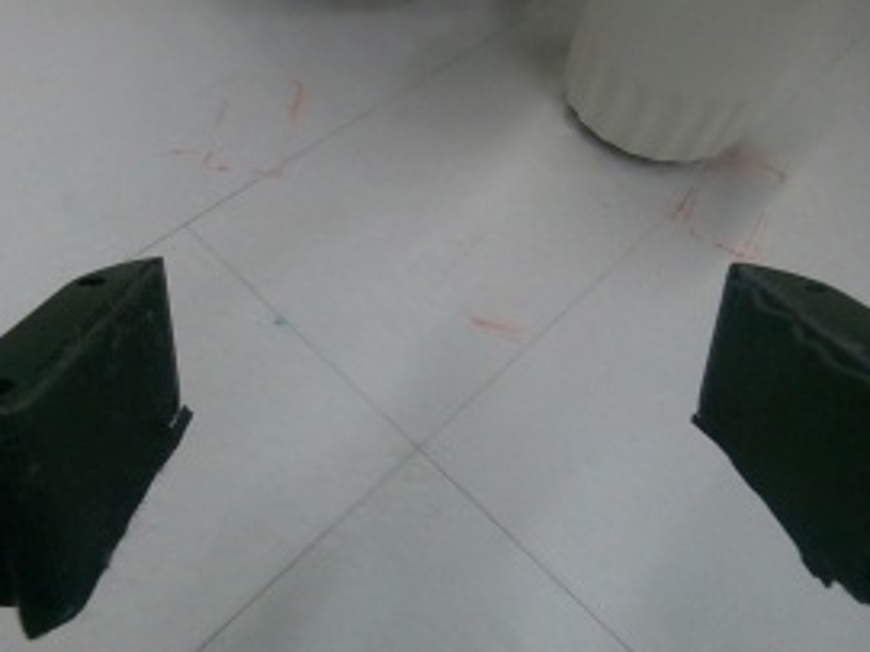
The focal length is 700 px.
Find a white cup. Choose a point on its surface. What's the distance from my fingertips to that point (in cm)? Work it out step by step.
Where the fingertips would meet: at (425, 336), depth ≈ 10.8 cm
White cup: at (685, 52), depth ≈ 18.7 cm
Forward = object depth − fingertip depth = 18.7 − 10.8 = 7.9 cm
Right of the fingertips ≈ 7.3 cm
Down from the fingertips ≈ -8.0 cm
Distance = √(forward² + right² + down²) = √(7.9² + 7.3² + (-8.0)²) = 13.4 cm
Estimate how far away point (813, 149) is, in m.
0.234
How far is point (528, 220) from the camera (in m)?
0.209
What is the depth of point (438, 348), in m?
0.183
